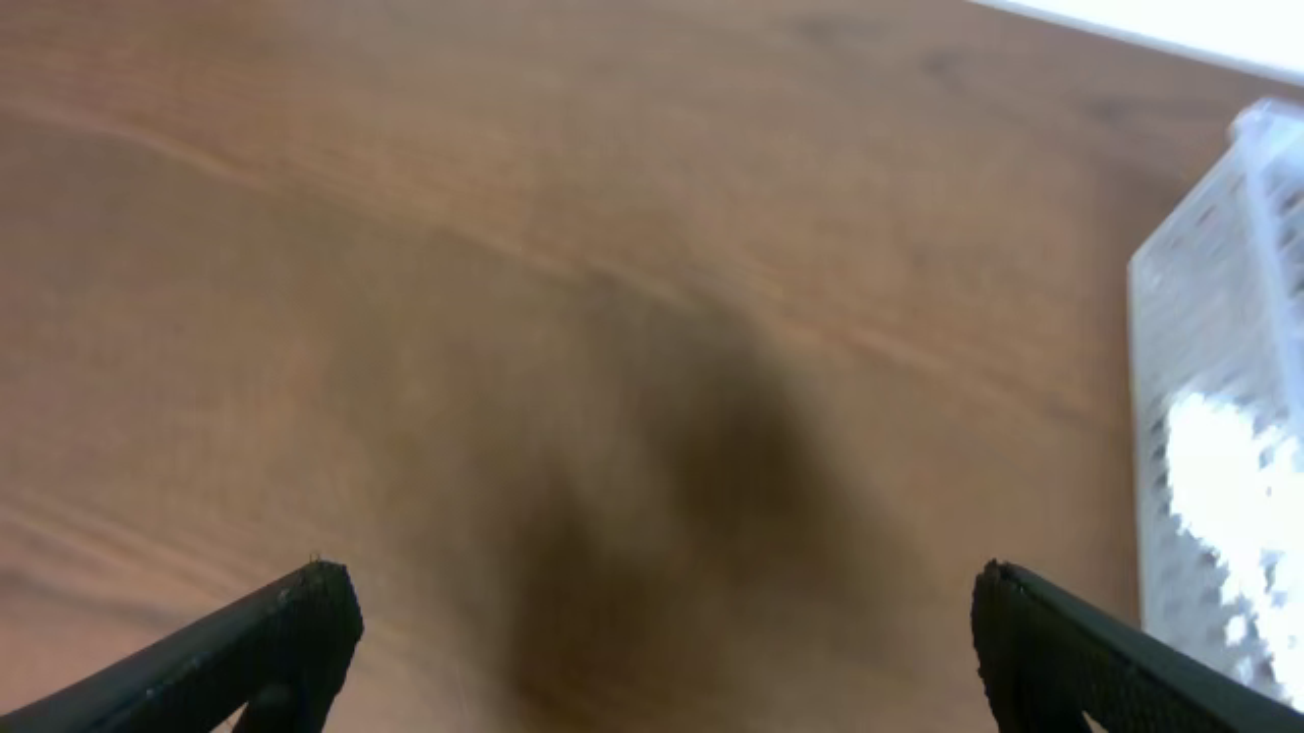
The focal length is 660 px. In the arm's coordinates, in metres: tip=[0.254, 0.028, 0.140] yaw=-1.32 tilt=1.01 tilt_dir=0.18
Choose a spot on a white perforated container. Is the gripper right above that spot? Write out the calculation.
White perforated container: pixel (1215, 273)
Where the gripper would land: (602, 699)
Error right in the picture ≈ 0.244 m
Error up in the picture ≈ 0.157 m
Picture right, in the arm's axes = (cos(yaw), sin(yaw)) = (cos(-1.32), sin(-1.32)) = (0.248, -0.969)
Picture up, in the arm's axes = (-sin(yaw), cos(yaw)) = (0.969, 0.248)
Move = error right * picture right + error up * picture up = 0.244 * (0.248, -0.969) + 0.157 * (0.969, 0.248) = (0.213, -0.197) m
Target = tip + move = (0.254, 0.028) + (0.213, -0.197) = (0.467, -0.169) m
Length of the move = sqrt(0.213^2 + (-0.197)^2) = 0.290 m
Lined up (within 0.02 m)? 0.290 >= 0.02, so no
